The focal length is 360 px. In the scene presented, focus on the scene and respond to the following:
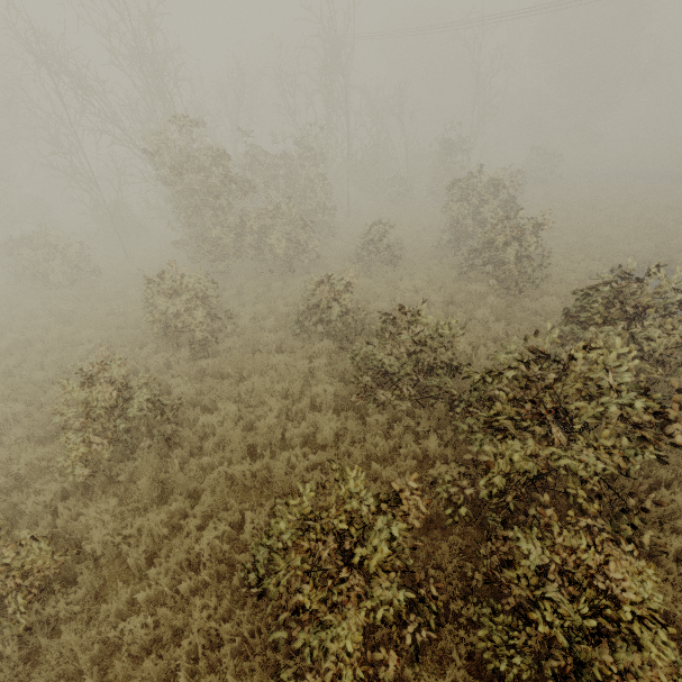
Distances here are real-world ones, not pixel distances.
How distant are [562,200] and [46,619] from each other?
99.5 ft

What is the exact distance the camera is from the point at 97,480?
6.86 m

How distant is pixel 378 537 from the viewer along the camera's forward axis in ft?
11.9

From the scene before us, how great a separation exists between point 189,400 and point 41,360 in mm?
5919

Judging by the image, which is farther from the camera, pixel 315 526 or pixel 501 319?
pixel 501 319

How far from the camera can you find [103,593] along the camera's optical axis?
17.6ft

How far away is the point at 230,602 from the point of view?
5114 millimetres

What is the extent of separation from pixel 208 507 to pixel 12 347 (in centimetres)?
1013

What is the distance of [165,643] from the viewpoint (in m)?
4.82

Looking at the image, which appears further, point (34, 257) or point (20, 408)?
point (34, 257)

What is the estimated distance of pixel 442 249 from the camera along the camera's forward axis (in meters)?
16.2

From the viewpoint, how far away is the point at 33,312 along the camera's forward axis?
46.2 feet

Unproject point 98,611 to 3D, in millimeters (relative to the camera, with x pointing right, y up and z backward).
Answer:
(-3492, -3883, -5175)

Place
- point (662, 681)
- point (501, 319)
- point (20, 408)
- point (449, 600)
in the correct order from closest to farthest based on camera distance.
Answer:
point (662, 681) → point (449, 600) → point (20, 408) → point (501, 319)

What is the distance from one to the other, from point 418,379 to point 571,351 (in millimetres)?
3567

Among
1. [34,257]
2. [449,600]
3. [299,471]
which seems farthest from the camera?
[34,257]

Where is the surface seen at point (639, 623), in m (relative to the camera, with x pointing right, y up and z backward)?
(2.47, -2.33, -3.08)

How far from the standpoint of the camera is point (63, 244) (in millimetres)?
15771

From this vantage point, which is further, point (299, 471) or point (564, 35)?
point (564, 35)
